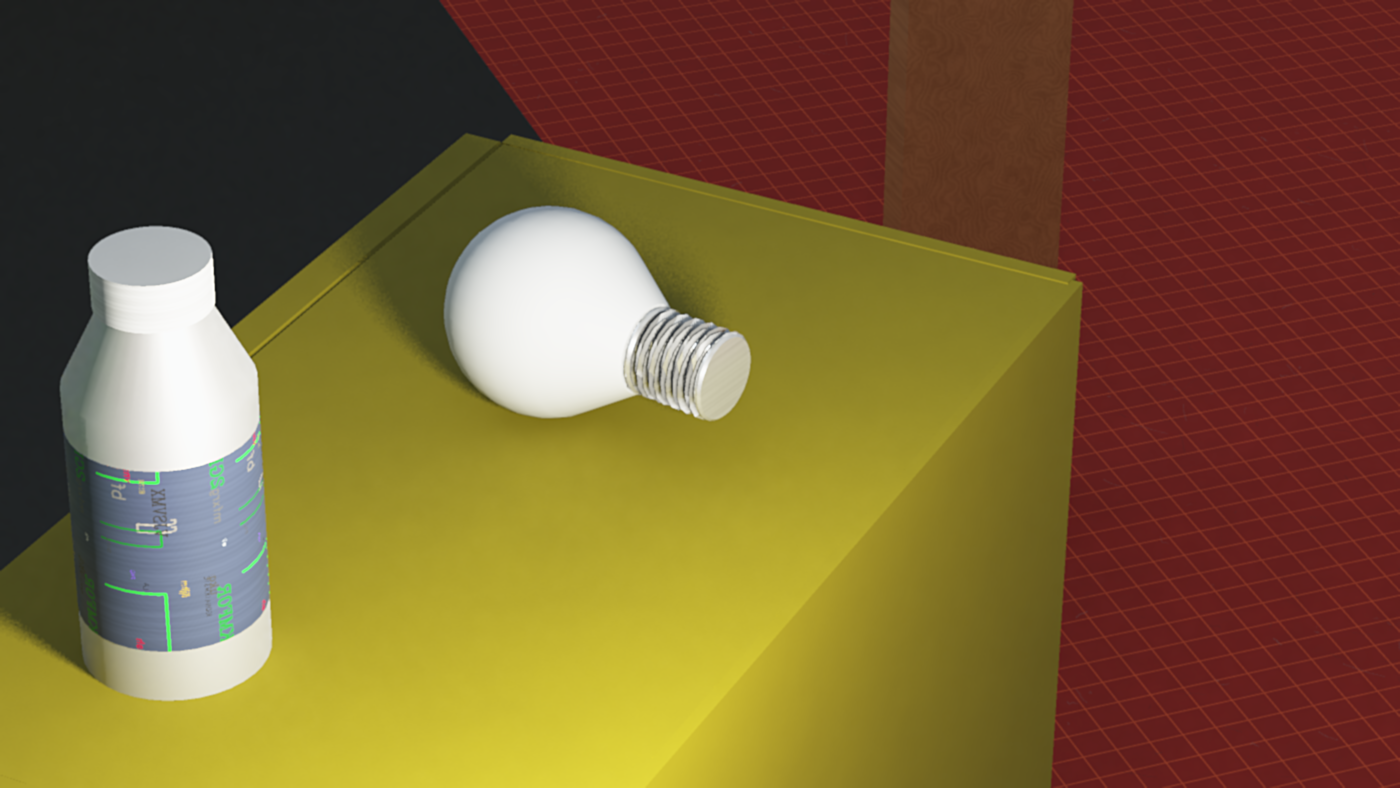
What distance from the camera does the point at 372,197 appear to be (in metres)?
2.289

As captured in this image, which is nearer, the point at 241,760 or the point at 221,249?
the point at 241,760

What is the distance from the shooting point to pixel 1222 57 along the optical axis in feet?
13.198

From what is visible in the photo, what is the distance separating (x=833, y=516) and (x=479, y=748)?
141 millimetres

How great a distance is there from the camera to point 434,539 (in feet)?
3.664

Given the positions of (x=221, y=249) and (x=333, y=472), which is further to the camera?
(x=221, y=249)

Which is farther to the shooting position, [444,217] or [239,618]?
[444,217]

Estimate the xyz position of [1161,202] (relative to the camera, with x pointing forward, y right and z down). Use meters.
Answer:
(3.771, 0.419, -0.174)

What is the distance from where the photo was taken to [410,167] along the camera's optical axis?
7.608 ft

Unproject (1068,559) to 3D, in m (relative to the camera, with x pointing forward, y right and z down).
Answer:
(3.269, 0.290, 0.130)

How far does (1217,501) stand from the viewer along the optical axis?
3343 mm

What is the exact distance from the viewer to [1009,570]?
124.2 cm

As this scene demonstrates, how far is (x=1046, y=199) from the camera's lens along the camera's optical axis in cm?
319.7

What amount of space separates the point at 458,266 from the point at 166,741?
7.11 inches

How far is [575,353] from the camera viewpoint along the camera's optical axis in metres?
1.135

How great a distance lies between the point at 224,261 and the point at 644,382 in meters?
1.118
